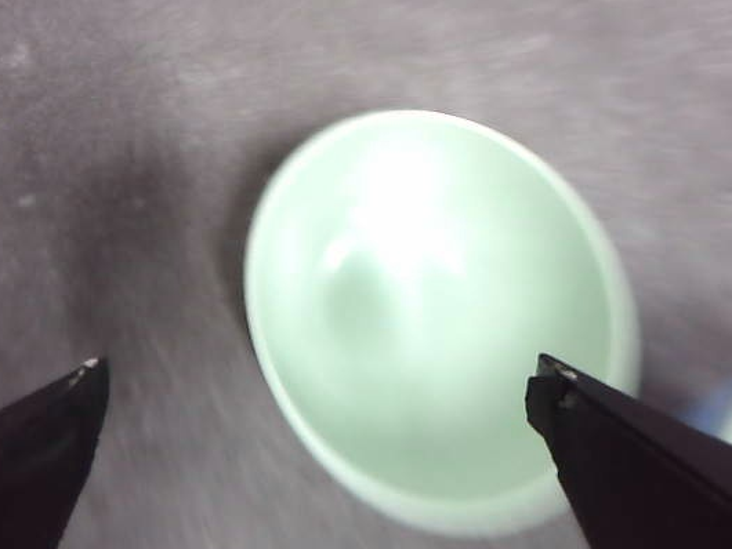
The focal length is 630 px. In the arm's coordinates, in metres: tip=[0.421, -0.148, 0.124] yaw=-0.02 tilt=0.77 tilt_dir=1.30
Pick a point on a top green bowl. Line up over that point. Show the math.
Top green bowl: at (420, 258)
Where the gripper would land: (276, 414)
Offset right in the image ≈ 0.070 m
Offset up in the image ≈ 0.073 m
Image right, in the arm's axes = (cos(yaw), sin(yaw)) = (cos(-0.02), sin(-0.02)) = (1.000, -0.020)
Image up, in the arm's axes = (-sin(yaw), cos(yaw)) = (0.020, 1.000)
Move = offset right · image right + offset up · image up = 0.070 · (1.000, -0.020) + 0.073 · (0.020, 1.000) = (0.071, 0.072) m
Goal = tip + move = (0.421, -0.148) + (0.071, 0.072) = (0.492, -0.076) m
Length of the move = √(0.071² + 0.072²) = 0.101 m
Lined up before moving (within 0.02 m)? 0.101 ≥ 0.02, so no
